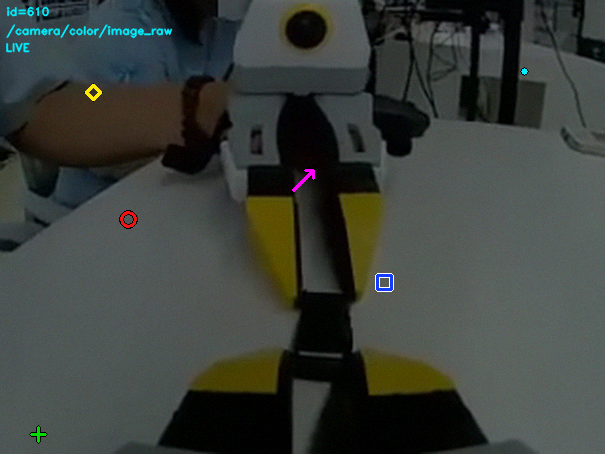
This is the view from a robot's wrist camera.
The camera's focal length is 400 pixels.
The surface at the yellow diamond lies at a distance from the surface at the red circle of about 17.7cm.
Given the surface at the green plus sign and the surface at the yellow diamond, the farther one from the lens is the surface at the yellow diamond.
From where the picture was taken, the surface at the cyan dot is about 146.2cm away.
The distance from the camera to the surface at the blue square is 17.9cm.
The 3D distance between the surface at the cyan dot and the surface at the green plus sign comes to 187.8cm.
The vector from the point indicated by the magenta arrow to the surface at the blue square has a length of 11.4cm.
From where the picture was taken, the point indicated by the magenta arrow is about 26.9cm away.
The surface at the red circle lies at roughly 23.9cm from the camera.
